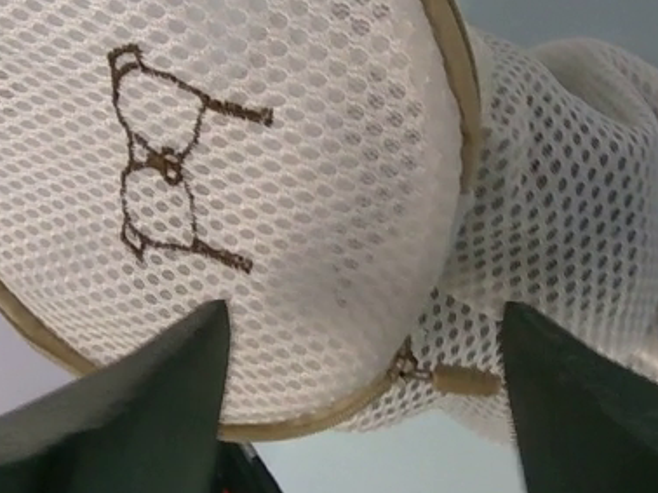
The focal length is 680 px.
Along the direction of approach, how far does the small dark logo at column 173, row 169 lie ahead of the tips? Approx. 3.4 centimeters.
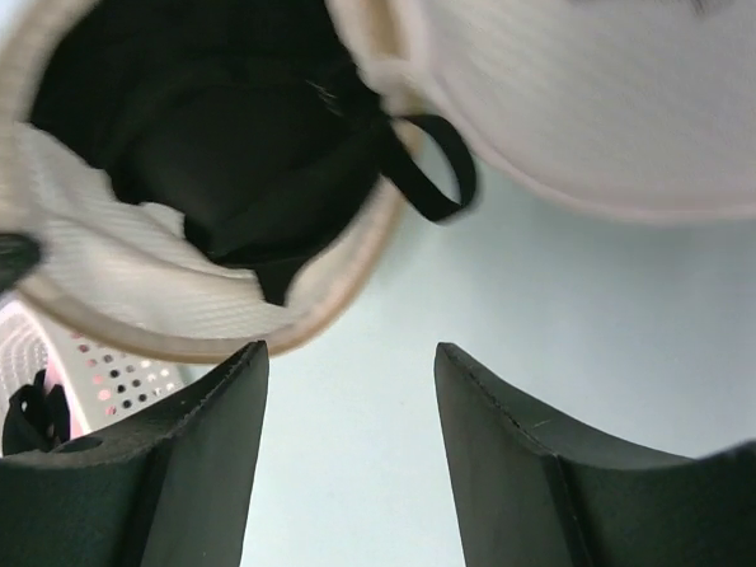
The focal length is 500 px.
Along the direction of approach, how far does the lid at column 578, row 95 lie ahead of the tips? Approx. 5.9 centimeters.
